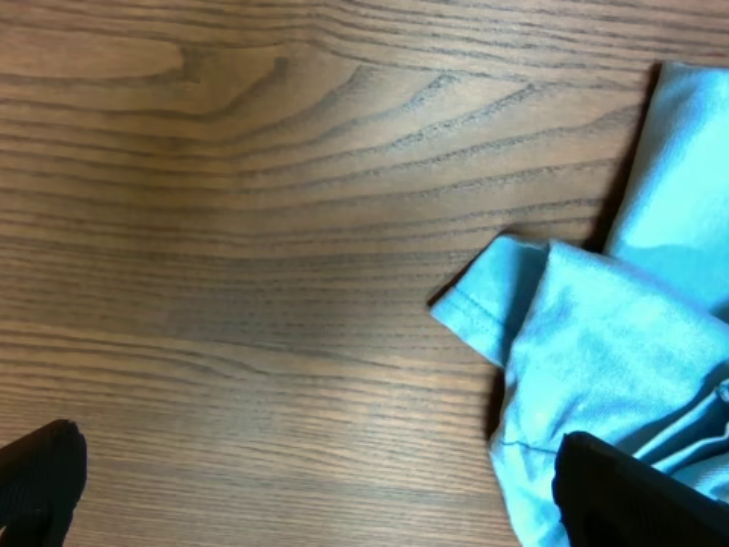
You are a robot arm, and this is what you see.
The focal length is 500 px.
(1) The point at (583, 271) or the point at (207, 461): which one is farther away from the camera?
Solution: the point at (207, 461)
(2) How far is the point at (480, 187) located from the point at (210, 236)? In cm, please.
Solution: 11.4 cm
(3) distance from camera to the point at (480, 187)? In cm, please.
Solution: 20.6 cm
